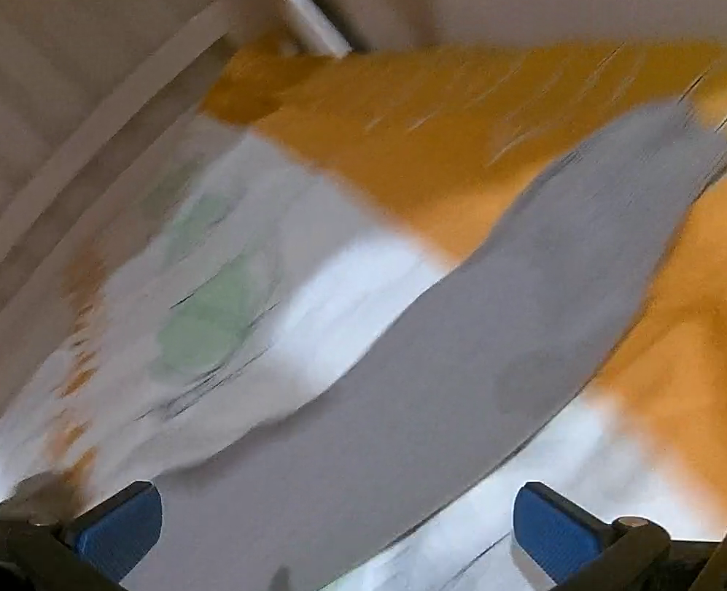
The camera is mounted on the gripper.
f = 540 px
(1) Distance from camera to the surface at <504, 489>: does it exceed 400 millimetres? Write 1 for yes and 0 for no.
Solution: 0
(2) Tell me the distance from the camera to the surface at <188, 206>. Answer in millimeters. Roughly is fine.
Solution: Around 724 millimetres
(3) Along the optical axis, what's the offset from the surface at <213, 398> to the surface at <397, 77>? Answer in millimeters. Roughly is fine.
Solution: Around 120 millimetres
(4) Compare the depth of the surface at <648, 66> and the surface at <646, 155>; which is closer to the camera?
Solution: The surface at <646, 155>
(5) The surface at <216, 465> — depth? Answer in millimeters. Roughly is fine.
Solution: Around 301 millimetres
